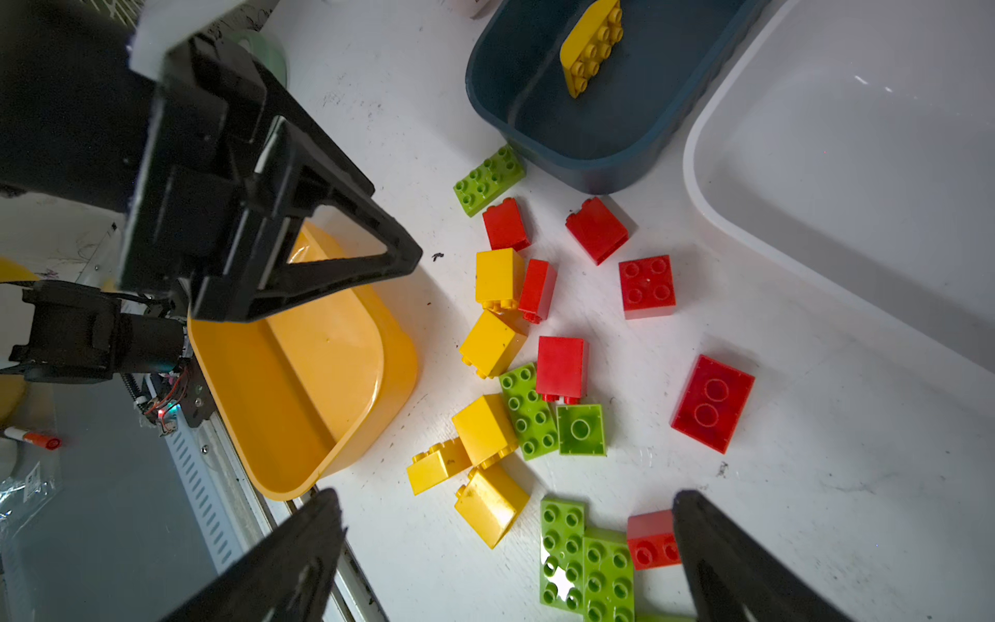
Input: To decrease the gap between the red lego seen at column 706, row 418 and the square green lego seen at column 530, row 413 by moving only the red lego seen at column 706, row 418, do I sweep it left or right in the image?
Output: Left.
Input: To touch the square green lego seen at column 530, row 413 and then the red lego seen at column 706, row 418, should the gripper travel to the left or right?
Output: Right.
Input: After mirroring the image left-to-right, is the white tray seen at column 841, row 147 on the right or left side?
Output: Left.
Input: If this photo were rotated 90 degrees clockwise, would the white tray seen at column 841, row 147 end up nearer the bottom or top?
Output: Bottom.
